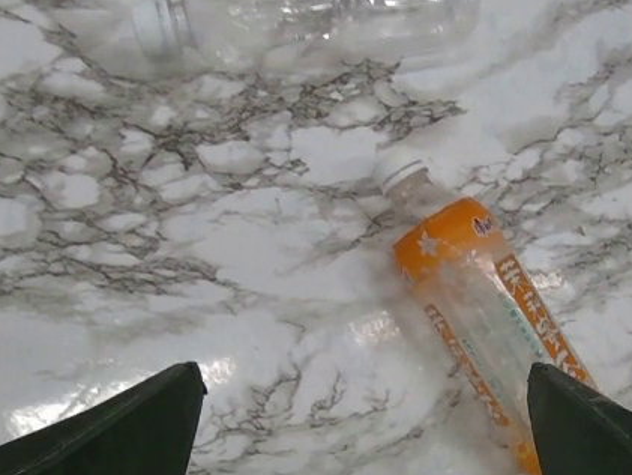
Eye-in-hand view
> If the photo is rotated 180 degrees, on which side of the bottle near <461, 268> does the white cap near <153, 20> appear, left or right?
right
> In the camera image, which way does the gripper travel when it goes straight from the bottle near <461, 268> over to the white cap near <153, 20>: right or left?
left
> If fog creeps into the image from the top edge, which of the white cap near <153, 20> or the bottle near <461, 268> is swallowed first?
the white cap
